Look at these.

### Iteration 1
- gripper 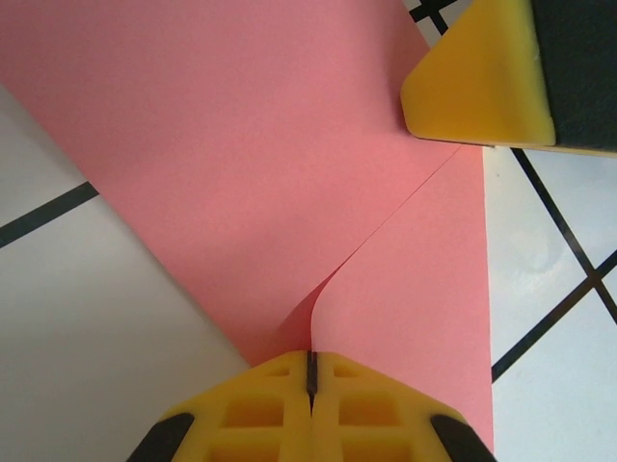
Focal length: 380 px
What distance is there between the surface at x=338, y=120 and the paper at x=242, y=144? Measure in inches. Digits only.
1.1
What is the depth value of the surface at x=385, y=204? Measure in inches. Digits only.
4.1
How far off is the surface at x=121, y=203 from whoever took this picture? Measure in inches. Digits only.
3.5

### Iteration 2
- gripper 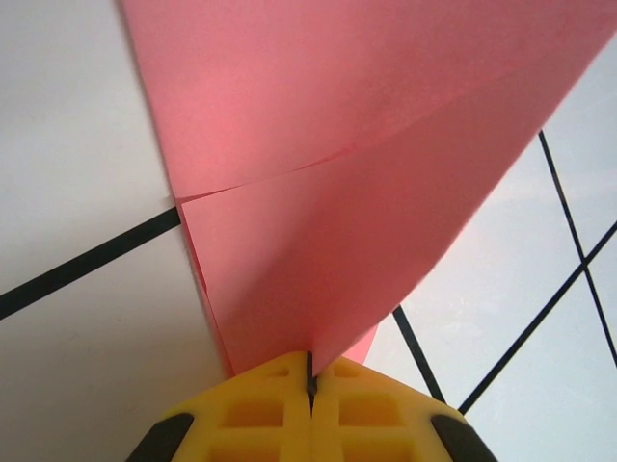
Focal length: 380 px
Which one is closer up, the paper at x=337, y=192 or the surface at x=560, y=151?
paper at x=337, y=192
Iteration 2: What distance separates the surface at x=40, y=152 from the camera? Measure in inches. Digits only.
2.9
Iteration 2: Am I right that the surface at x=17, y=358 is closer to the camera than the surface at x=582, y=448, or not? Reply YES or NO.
YES
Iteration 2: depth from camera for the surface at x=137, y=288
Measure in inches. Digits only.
3.2
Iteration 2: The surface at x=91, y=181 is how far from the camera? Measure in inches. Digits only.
3.0
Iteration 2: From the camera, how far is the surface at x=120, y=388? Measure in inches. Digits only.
3.1
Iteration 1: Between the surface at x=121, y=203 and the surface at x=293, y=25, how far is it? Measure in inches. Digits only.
2.6
